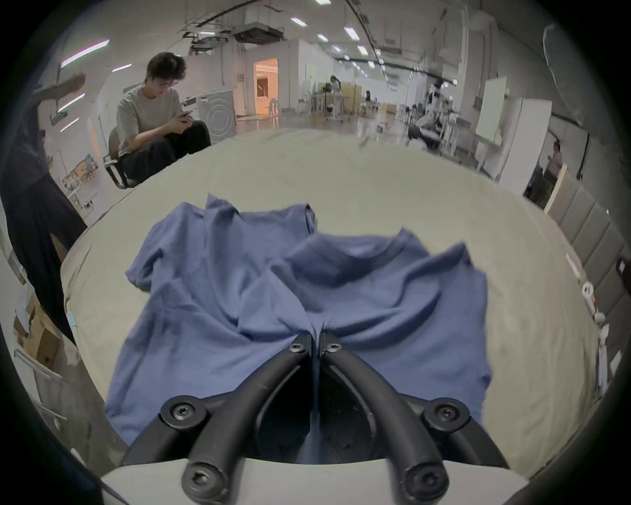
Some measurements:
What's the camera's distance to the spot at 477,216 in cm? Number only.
36.3

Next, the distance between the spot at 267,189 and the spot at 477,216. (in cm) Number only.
52.5

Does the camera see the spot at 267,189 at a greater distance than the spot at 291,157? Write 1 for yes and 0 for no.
0

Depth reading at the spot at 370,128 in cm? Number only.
382.7

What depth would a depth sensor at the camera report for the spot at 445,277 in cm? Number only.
19.7

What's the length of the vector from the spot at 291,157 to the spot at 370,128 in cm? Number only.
456.5

